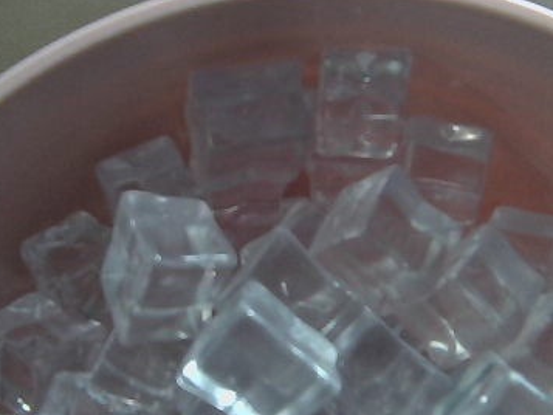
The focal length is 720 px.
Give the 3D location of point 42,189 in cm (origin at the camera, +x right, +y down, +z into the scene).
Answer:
(-5.2, -0.4, 15.9)

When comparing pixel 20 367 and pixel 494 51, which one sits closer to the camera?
pixel 494 51

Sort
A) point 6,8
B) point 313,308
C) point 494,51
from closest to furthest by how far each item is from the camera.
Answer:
point 494,51 < point 313,308 < point 6,8

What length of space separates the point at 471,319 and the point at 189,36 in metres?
0.085

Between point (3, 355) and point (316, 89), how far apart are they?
9.6 centimetres

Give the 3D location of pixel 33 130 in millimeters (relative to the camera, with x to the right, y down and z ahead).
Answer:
(-46, -14, 134)

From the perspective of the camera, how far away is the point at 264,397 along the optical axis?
13.6cm

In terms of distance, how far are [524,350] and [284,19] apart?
84 mm

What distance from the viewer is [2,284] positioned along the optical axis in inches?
6.67

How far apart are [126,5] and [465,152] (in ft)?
0.368

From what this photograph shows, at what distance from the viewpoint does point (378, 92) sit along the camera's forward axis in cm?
14.8

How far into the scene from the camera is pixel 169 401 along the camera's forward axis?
0.161 meters

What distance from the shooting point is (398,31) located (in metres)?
0.136

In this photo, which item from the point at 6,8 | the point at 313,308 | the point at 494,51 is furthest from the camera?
the point at 6,8

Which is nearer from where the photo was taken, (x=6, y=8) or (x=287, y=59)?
(x=287, y=59)

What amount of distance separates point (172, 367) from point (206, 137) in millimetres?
52

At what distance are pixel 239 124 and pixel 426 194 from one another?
4.5 centimetres

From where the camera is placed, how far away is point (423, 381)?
0.525ft

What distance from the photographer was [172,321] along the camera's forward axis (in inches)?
5.84

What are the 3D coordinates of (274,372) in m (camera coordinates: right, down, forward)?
(0.000, 0.031, 0.135)

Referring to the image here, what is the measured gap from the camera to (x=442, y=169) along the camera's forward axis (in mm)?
165

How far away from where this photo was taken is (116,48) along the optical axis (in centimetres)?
12.2
